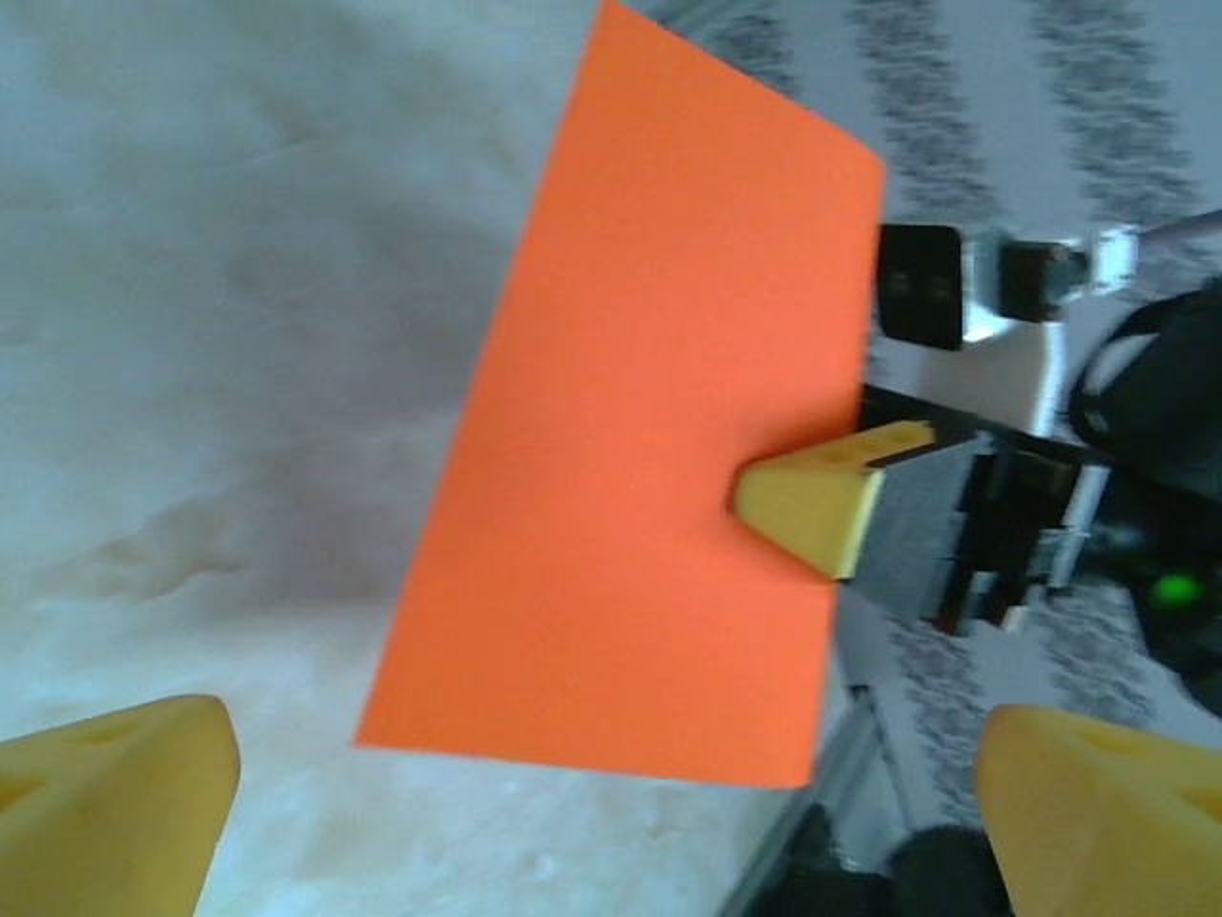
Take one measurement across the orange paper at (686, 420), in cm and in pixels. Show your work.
Real span: about 19.0 cm
Edge pixels: (579, 767), (786, 101)
Span in pixels = sqrt((786 - 579)^2 + (767 - 101)^2) = 697 px
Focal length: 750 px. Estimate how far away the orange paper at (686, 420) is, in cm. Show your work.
Depth = focal length * real span / span in pixels = 750 * 19.0 / 697 = 20.4 cm
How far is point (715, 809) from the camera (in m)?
0.473
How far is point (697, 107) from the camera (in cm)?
19.9
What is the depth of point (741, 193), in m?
0.207
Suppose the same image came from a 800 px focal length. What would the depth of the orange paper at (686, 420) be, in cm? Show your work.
Depth = focal length * real span / span in pixels = 800 * 19.0 / 697 = 21.8 cm
